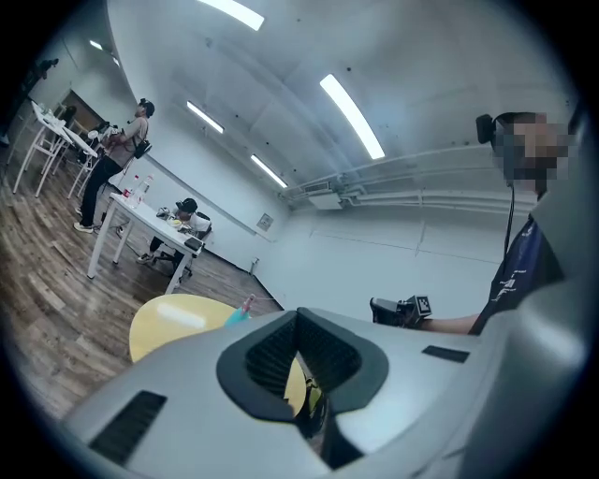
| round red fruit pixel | no round red fruit in this image |
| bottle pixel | (241, 312) |
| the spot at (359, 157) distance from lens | 2.74 metres |
